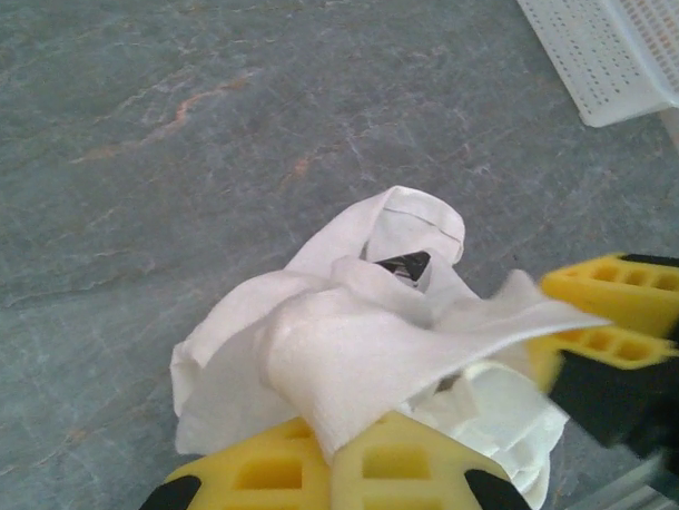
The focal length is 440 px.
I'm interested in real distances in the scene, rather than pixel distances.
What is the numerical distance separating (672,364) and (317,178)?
301 mm

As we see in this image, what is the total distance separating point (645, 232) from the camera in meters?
0.543

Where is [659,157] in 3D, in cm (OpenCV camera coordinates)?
(43.3, -13.2, 60.1)

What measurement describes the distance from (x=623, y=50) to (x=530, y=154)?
134mm

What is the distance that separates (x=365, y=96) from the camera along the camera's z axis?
1.492ft

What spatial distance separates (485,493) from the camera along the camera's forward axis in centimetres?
6.2

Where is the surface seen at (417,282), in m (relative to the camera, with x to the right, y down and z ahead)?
(0.058, 0.020, 0.328)

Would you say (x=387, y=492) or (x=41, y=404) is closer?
(x=387, y=492)

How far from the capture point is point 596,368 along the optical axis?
172 mm

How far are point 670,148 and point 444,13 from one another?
0.371 m

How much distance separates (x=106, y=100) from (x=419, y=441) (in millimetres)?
384

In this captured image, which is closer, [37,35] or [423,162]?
[37,35]

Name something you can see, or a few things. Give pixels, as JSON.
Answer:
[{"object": "cloth", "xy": [344, 349]}]

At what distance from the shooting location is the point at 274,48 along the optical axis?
0.433 m

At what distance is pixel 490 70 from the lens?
1.757 feet

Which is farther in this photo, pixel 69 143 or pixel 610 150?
pixel 610 150

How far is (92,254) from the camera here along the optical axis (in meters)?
0.316

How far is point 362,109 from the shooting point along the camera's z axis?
447 millimetres
